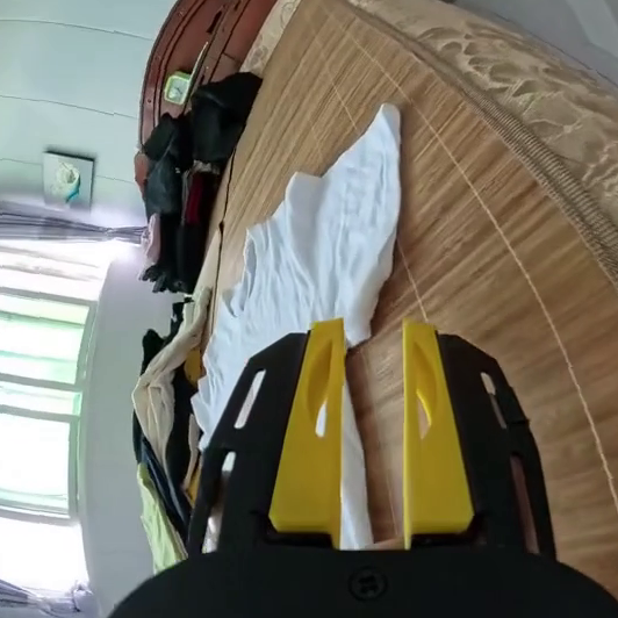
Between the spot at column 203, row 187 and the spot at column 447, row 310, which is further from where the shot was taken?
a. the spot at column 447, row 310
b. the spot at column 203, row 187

b

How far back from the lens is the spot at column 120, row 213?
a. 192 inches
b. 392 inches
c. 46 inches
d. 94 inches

d

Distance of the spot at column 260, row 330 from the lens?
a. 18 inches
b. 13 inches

a

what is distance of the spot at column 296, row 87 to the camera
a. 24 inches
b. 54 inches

a

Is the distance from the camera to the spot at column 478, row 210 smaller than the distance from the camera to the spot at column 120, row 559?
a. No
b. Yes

b

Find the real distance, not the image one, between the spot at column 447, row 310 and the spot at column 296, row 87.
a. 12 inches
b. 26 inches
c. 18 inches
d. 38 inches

b

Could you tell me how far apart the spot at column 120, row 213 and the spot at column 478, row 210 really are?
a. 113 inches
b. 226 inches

a

